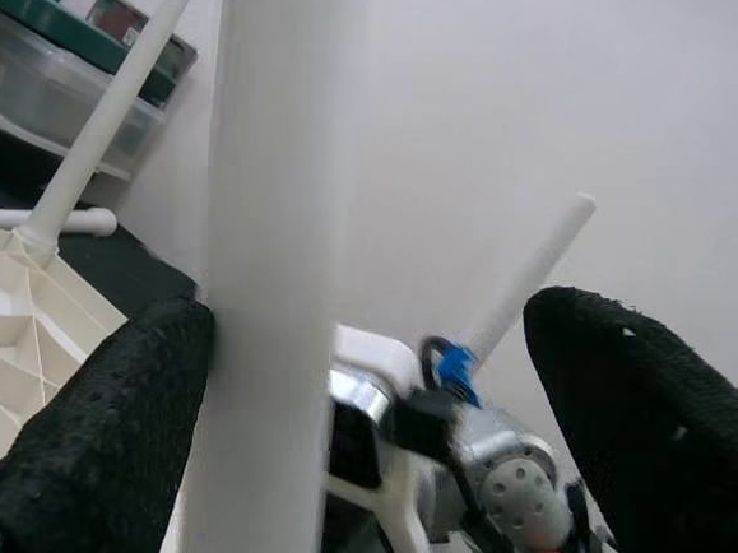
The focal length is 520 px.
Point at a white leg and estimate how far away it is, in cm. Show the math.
Location: (273, 269)
Opposite edges: (208, 261), (331, 272)
Span in the image = sqrt((331 - 208)**2 + (272 - 261)**2) = 123 px
Actual span ~ 2.5 cm
Depth = focal length * actual span / span in the image = 520 * 2.5 / 123 = 10.6 cm
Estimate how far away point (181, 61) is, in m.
0.88
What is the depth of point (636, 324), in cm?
7.6
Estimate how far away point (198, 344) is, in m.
0.09
